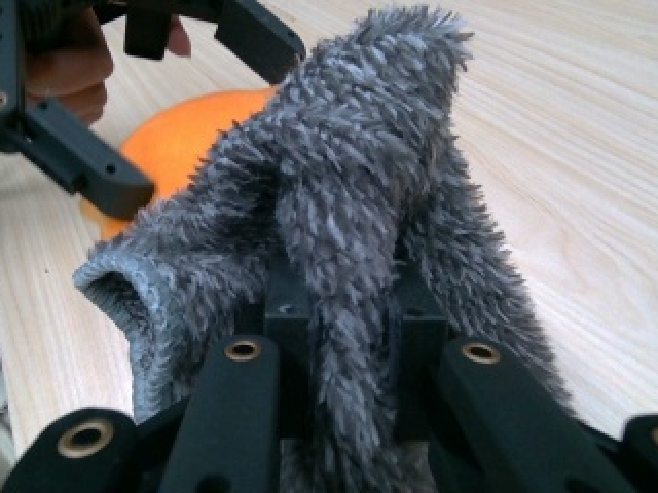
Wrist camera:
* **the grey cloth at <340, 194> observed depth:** 3.1 inches
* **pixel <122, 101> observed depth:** 13.4 inches
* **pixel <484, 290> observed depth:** 3.8 inches
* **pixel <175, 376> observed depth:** 3.4 inches
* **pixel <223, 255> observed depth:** 3.6 inches
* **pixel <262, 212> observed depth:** 3.6 inches
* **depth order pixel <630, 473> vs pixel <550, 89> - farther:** Pixel <550, 89>
